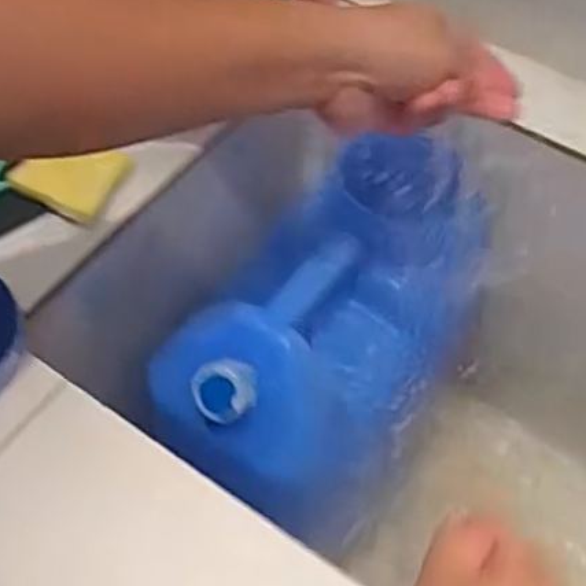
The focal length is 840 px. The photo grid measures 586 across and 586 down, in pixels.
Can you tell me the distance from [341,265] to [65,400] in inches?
9.27

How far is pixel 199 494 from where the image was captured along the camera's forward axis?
1.767 feet

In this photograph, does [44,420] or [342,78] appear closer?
[342,78]

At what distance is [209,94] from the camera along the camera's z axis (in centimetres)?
44.2

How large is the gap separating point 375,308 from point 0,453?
0.984ft

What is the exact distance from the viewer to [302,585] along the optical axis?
50.4 centimetres

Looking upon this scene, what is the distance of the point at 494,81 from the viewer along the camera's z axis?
53.1cm

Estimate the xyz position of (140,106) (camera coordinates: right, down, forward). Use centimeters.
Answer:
(-7.9, -9.7, 43.4)

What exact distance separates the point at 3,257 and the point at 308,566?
34.2 cm

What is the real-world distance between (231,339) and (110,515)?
0.476 ft

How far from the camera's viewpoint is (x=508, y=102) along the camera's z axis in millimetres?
538

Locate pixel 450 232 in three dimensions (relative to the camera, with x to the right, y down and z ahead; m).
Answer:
(0.122, -0.047, 0.651)

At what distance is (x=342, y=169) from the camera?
64.4 cm

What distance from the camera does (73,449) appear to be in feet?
1.85

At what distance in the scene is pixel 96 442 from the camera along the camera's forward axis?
56.5 centimetres

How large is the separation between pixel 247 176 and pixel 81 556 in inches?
15.10

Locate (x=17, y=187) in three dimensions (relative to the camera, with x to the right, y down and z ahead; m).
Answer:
(-0.218, -0.084, 0.663)

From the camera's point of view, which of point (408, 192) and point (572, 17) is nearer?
point (408, 192)

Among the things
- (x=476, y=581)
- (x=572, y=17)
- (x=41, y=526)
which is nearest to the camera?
(x=476, y=581)

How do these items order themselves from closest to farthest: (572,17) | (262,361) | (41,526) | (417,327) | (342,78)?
(342,78), (41,526), (262,361), (417,327), (572,17)

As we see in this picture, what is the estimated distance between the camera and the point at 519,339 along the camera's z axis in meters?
0.84

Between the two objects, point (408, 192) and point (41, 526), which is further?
point (408, 192)

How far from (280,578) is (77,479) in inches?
5.88
